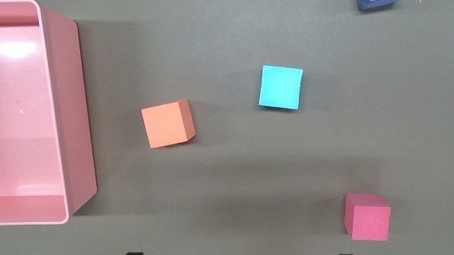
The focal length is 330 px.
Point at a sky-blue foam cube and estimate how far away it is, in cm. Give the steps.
Pixel: (280, 81)
Endpoints: (278, 107), (283, 66)
Apparent span = √((283 - 278)² + (107 - 66)²) = 41 px
Physical span ≈ 6.2 cm
Distance = focal length × physical span / apparent span = 330 × 6.2 / 41 = 49.9 cm
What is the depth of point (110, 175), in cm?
57.9
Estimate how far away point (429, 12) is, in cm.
52.1
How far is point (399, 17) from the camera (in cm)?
52.4
